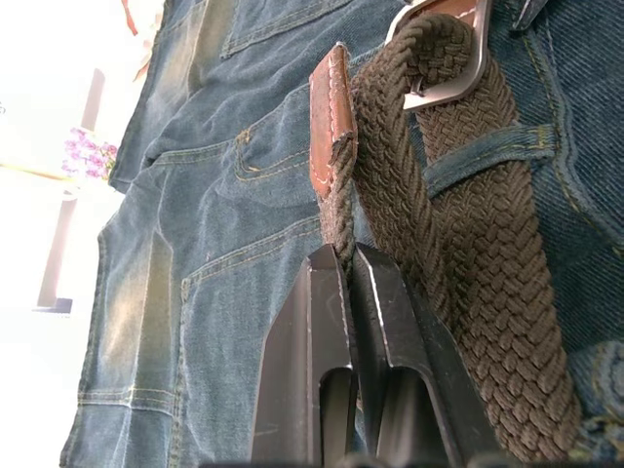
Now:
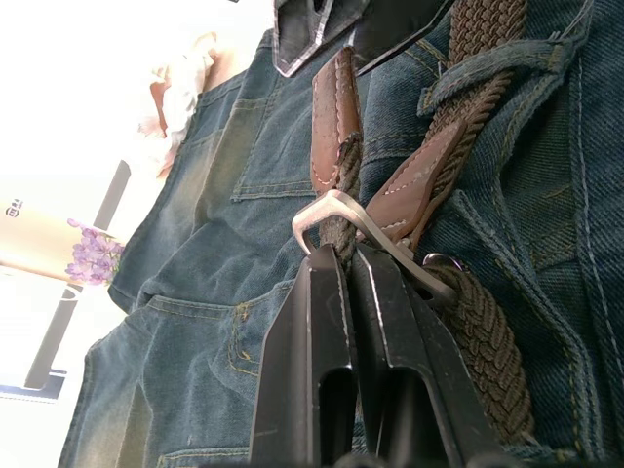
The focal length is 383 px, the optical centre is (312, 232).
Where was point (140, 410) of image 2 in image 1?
[160, 253]
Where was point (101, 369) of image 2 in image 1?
[115, 244]
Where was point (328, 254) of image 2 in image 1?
on the gripper
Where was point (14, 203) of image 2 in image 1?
out of view
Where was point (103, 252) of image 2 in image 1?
[94, 148]
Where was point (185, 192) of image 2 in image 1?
[170, 74]
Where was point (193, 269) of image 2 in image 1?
[191, 124]
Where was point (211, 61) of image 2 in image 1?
out of view
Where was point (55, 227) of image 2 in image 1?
[44, 122]
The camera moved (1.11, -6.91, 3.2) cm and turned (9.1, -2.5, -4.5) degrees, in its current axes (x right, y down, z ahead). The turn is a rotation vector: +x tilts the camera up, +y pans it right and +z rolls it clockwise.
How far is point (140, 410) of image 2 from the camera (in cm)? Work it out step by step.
In image 1: (160, 253)
Lens distortion: small
With the camera's turn undone = (160, 253) rotated by (-9.1, 2.5, 4.5) degrees = (173, 303)
Shift in y = 303 - 410 = -107 px
Pixels from centre = 303 - 232 = 71 px
Depth = (focal length × move down - pixels from centre × move ahead) / shift = (383 × (-6.91) - 71 × 3.2) / (-107) = (-2646.53 - 227.2) / (-107) = -2873.73 / (-107) = 26.9 cm
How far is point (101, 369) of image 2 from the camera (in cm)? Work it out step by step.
In image 1: (115, 244)
Lens distortion: small
With the camera's turn undone = (115, 244) rotated by (-9.1, 2.5, 4.5) degrees = (130, 290)
Shift in y = 290 - 369 = -79 px
Pixels from centre = 290 - 232 = 58 px
Depth = (focal length × move down - pixels from centre × move ahead) / shift = (383 × (-6.91) - 58 × 3.2) / (-79) = (-2646.53 - 185.6) / (-79) = -2832.13 / (-79) = 35.8 cm
